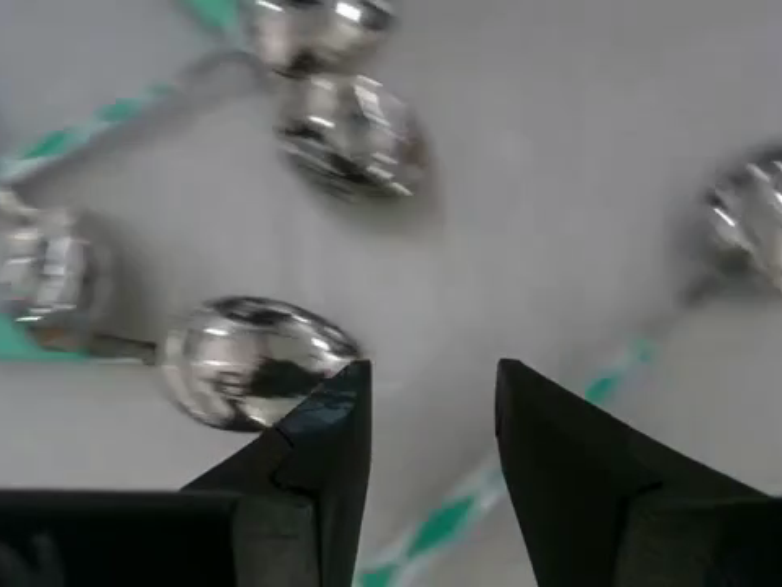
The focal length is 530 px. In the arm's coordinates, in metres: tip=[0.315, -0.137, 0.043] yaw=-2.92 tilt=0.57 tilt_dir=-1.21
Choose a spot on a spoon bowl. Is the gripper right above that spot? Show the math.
Spoon bowl: at (254, 354)
Going straight down, the gripper lands at: (429, 395)
Offset right in the image: about -0.051 m
Offset up in the image: about 0.011 m
Image right, in the arm's axes = (cos(yaw), sin(yaw)) = (cos(-2.92), sin(-2.92)) = (-0.976, -0.220)
Image up, in the arm's axes = (-sin(yaw), cos(yaw)) = (0.220, -0.976)
Move = offset right * image right + offset up * image up = -0.051 * (-0.976, -0.220) + 0.011 * (0.220, -0.976) = (0.052, 0.000) m
Goal = tip + move = (0.315, -0.137) + (0.052, 0.000) = (0.367, -0.137) m
Distance to move = sqrt(0.052^2 + 0.000^2) = 0.052 m
Lined up (within 0.02 m)? 0.052 >= 0.02, so no
